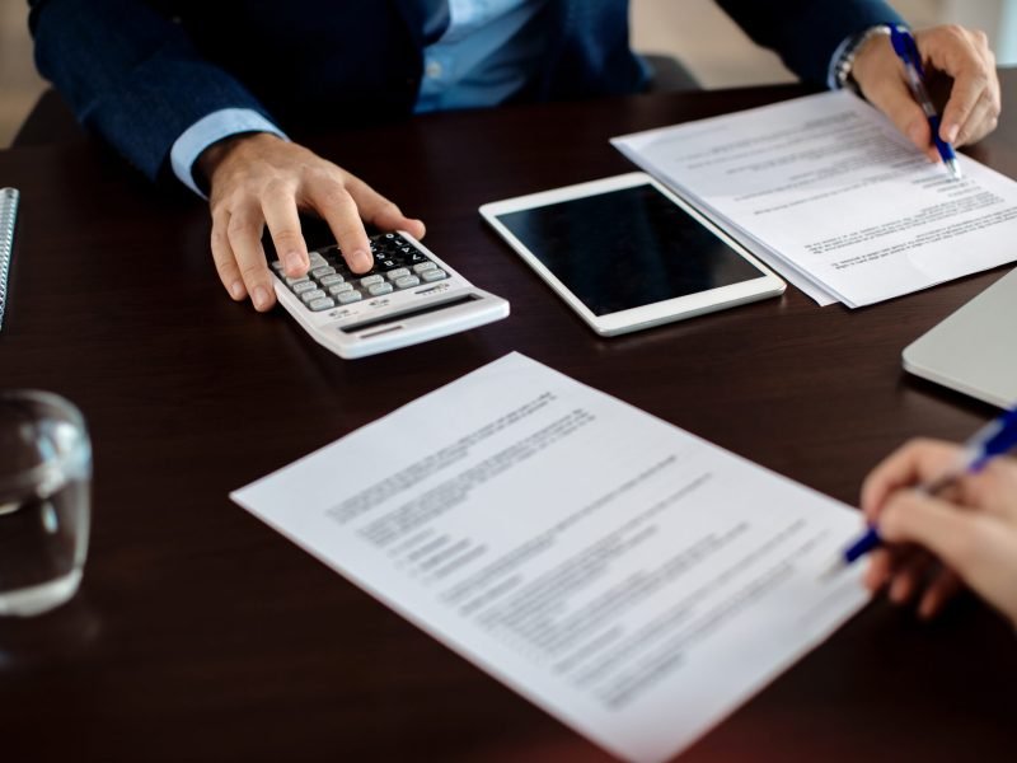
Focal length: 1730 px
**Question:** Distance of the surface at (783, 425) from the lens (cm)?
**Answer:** 103.9

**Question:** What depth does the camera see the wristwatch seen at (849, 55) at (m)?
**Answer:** 1.456

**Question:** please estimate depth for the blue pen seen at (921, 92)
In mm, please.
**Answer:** 1365

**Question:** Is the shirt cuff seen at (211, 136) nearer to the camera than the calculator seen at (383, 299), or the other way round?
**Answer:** calculator

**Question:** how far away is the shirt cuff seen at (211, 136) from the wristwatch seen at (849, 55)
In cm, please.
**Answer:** 53.9

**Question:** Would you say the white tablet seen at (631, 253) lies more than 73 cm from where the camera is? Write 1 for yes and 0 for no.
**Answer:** 1

